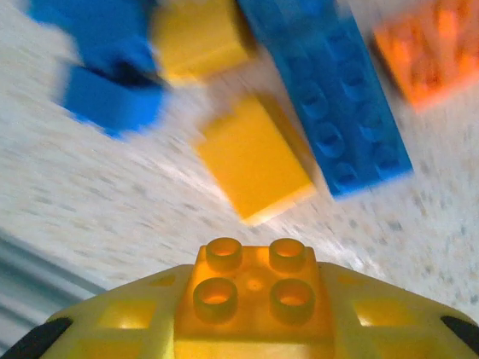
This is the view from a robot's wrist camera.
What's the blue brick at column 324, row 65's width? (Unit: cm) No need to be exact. Roughly 3 cm
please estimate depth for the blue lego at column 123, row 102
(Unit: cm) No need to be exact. Roughly 13 cm
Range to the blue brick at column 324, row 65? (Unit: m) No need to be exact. Roughly 0.12 m
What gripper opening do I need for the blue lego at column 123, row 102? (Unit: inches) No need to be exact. Roughly 1 in
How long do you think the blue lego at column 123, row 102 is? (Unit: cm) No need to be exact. Roughly 4 cm
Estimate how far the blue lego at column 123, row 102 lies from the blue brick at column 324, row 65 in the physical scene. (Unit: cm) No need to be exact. Roughly 8 cm
